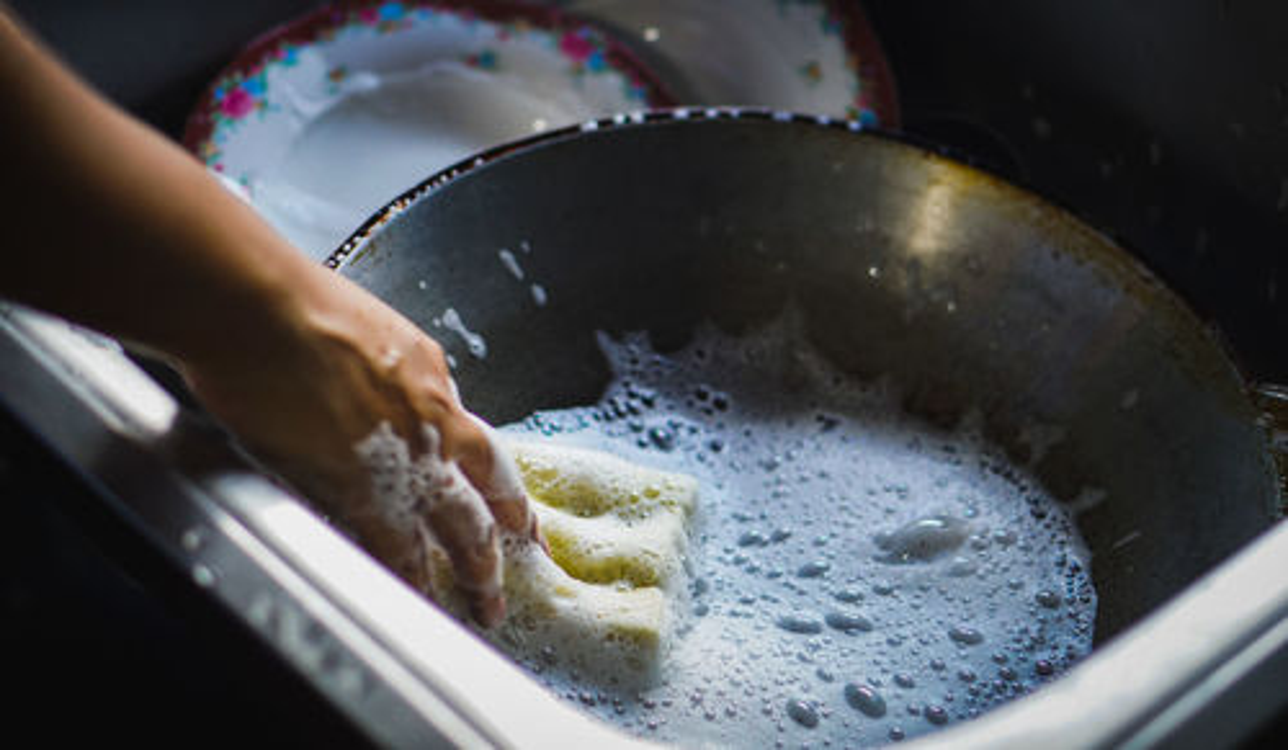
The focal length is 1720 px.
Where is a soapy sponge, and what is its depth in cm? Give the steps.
Pixel: (598, 560)
Edges: (598, 452), (598, 676)
Span in the image = 676 - 452 = 224 px
Physical span: about 8.1 cm
Depth = focal length * physical span / span in the image = 1720 * 8.1 / 224 = 62.2 cm
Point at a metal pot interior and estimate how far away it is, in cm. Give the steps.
Pixel: (864, 307)
Edges: (408, 199), (1258, 431)
Span in the image = sqrt((1258 - 408)^2 + (431 - 199)^2) = 881 px
Physical span: about 35.7 cm
Depth = focal length * physical span / span in the image = 1720 * 35.7 / 881 = 69.7 cm
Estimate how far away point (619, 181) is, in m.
0.71
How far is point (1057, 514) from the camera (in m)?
0.67
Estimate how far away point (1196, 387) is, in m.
0.61
